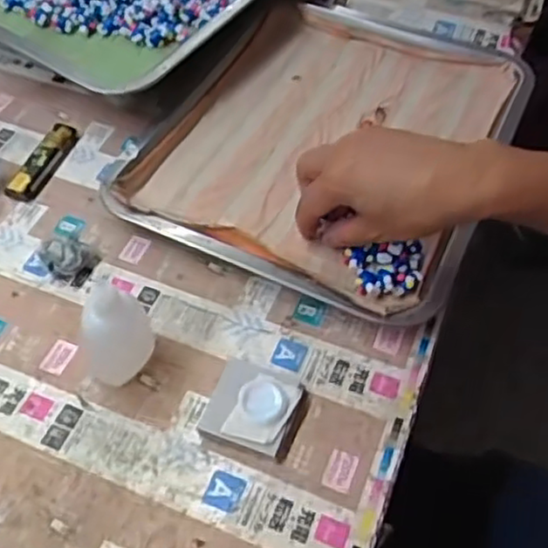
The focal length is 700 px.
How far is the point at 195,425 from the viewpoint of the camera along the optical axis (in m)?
0.421

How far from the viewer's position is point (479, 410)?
113.8 cm

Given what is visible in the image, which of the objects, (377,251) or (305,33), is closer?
(377,251)

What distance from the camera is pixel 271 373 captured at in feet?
1.419

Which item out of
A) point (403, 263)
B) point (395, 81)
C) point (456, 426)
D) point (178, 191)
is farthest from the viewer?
point (456, 426)

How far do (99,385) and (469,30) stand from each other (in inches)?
17.46

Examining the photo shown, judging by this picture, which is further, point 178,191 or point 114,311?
point 178,191

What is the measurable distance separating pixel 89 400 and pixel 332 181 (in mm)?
201

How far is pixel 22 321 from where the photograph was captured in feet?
1.531

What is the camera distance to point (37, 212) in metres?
0.521

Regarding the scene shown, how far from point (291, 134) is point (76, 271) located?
0.671 feet

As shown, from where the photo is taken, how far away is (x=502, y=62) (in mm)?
582

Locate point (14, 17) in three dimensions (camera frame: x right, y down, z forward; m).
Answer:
(-0.229, -0.226, 0.604)

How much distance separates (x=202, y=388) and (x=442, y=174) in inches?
7.66

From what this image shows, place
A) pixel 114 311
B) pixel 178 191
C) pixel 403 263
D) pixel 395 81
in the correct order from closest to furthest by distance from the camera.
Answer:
pixel 114 311 → pixel 403 263 → pixel 178 191 → pixel 395 81

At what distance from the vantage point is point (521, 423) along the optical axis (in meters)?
1.124

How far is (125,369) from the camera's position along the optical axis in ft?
1.448

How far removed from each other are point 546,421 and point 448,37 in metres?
0.728

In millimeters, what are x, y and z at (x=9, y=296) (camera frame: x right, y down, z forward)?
(-180, 15, 477)

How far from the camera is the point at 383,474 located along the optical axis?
403mm

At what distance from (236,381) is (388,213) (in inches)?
5.42

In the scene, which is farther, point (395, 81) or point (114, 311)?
point (395, 81)

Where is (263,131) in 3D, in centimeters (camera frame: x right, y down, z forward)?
(-0.8, -11.8, 57.1)
